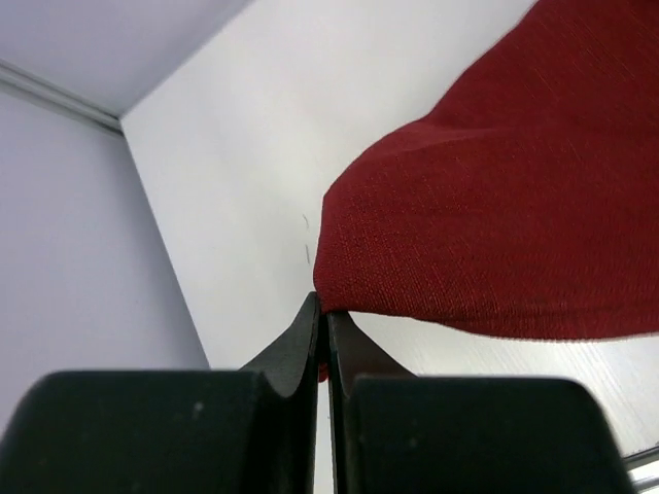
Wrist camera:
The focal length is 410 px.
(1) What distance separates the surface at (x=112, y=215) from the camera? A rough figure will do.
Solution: about 23 inches
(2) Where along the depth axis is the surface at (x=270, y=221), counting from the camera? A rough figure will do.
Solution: about 21 inches
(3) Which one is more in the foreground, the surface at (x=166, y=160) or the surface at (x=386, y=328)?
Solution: the surface at (x=386, y=328)
